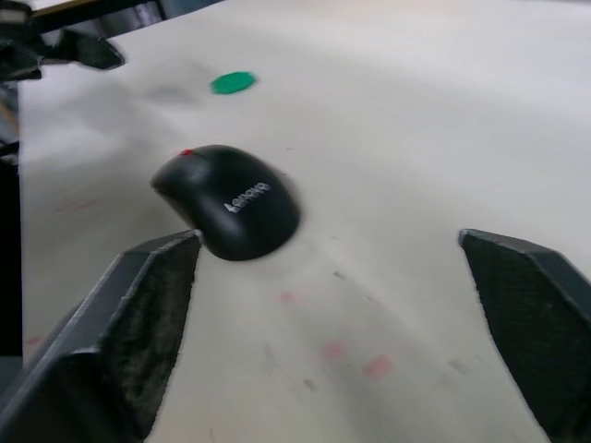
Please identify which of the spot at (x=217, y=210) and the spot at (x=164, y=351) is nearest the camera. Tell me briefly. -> Pretty sure it's the spot at (x=164, y=351).
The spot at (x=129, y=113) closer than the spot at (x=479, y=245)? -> No.
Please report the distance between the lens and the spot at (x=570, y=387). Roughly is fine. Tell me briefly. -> That's 6cm.
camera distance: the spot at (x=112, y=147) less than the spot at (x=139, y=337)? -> No.
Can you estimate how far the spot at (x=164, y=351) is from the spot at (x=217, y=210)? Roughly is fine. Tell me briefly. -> They're about 15cm apart.
